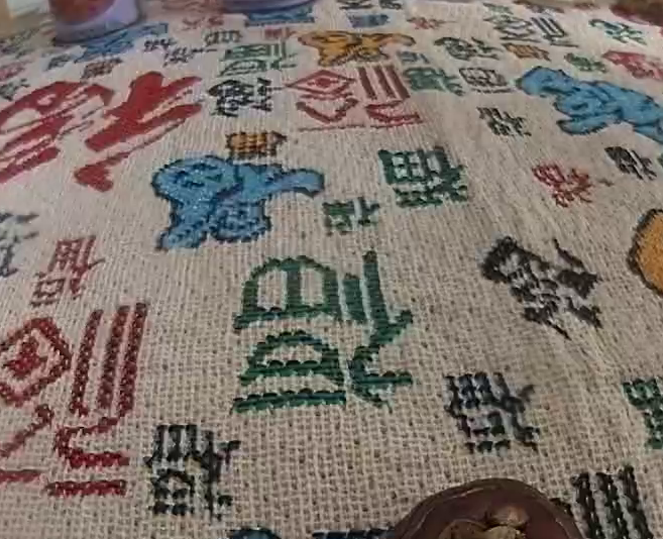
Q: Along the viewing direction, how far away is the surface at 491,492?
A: around 9.9 centimeters
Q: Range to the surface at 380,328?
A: around 15.7 centimeters
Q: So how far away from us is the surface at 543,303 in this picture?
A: around 16.1 centimeters
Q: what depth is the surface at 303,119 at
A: around 24.8 centimeters
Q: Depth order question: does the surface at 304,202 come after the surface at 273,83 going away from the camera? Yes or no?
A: no
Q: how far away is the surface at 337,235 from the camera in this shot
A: around 18.8 centimeters
